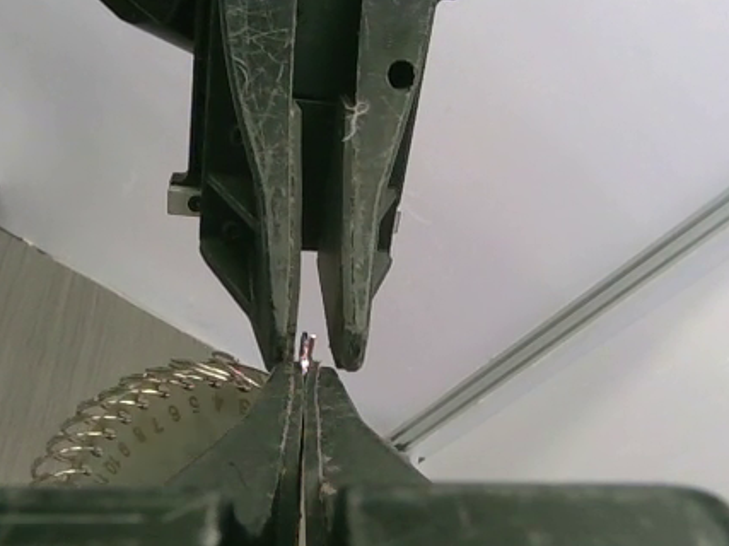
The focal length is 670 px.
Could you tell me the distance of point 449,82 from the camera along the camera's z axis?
2.528ft

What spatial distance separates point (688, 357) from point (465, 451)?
1.139ft

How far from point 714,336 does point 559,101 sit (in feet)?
1.15

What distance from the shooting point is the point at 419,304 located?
96.0cm

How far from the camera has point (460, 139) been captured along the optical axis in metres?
0.81

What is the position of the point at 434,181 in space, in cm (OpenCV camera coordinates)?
(8.5, -11.2, 84.5)

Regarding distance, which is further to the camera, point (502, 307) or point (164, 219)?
point (502, 307)

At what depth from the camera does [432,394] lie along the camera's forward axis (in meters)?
1.08

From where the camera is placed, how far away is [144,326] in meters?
0.80

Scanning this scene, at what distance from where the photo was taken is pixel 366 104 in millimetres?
183

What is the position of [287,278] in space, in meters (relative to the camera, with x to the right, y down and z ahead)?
(-0.019, 0.002, 0.160)

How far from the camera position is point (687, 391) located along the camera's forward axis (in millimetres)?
838

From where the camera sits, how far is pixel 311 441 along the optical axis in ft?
0.32

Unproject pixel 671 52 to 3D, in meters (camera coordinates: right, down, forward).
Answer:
(0.345, -0.249, 0.790)

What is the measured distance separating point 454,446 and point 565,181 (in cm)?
44.0

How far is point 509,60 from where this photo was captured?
0.77 meters

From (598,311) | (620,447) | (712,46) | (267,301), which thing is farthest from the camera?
(598,311)

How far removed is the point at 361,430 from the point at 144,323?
0.75 metres

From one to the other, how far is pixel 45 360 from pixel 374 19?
0.58 metres

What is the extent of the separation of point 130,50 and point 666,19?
0.58 m

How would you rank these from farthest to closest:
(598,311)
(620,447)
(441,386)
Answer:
(441,386) > (598,311) > (620,447)

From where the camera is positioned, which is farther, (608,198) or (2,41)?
(608,198)

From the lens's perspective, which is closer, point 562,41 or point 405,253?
point 562,41
